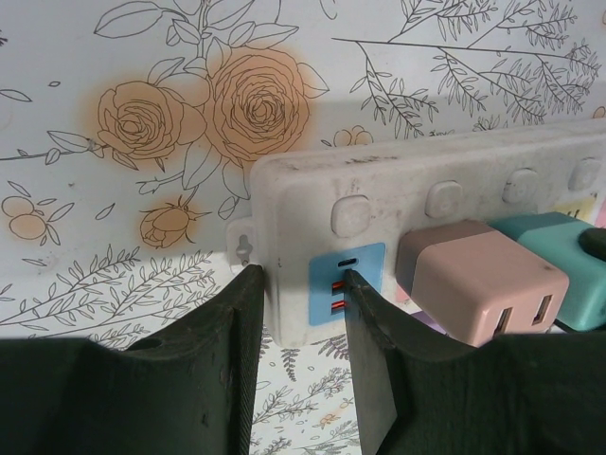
Where does the teal plug sit laterally compared with the fingertips? A rough figure will do. Reply in plain English.
Something like 10 cm right.
Estimate the distance between the camera and the teal plug. A rough figure will do. Reply in plain English.
Approximately 15 cm.
